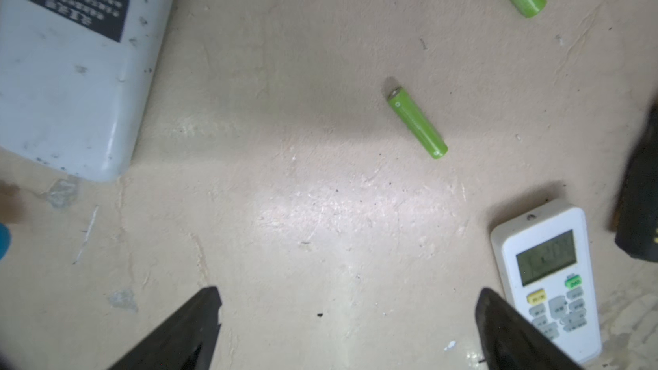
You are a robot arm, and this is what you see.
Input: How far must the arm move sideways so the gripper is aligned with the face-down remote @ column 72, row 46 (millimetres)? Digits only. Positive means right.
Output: -109
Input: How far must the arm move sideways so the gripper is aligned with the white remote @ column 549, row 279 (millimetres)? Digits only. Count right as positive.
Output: 137
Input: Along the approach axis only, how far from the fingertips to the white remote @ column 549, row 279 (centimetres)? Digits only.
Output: 5.8
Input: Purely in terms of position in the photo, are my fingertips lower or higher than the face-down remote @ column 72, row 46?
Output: lower
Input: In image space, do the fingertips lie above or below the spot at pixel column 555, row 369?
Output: above
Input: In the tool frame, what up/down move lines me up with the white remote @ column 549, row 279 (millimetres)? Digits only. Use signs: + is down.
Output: 62
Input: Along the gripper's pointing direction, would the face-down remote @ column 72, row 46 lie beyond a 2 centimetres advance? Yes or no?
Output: yes
